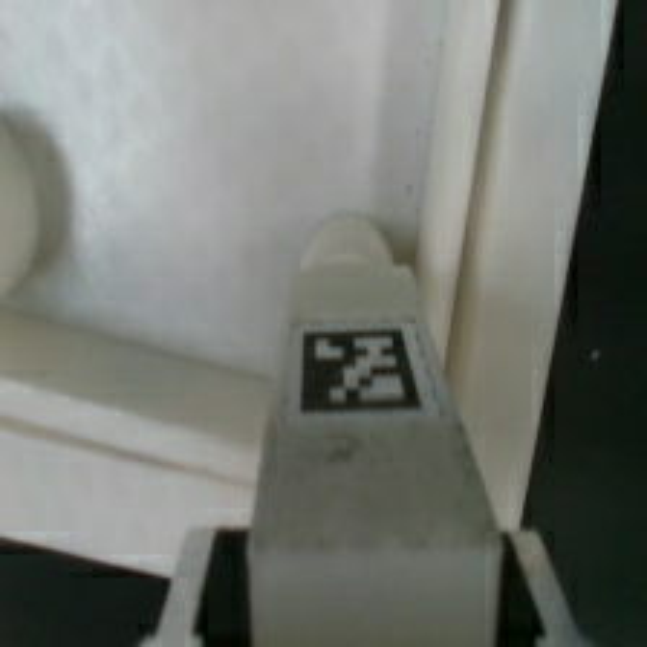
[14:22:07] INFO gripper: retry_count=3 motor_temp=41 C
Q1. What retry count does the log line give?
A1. 3 retries

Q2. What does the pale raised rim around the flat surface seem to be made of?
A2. Probably plastic or painted wood.

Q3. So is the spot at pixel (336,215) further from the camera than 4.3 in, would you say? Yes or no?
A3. yes

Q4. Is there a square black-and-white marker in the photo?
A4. Yes, there is.

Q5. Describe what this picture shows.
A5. A pale gripper finger with a printed marker reaches into the corner of a whitish, raised-edge tray or frame, with a rounded pale object at the left and dark areas outside.

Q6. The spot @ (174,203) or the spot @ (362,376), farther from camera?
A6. Farther: the spot @ (174,203)

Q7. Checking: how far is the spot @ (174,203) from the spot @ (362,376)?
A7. 3 in

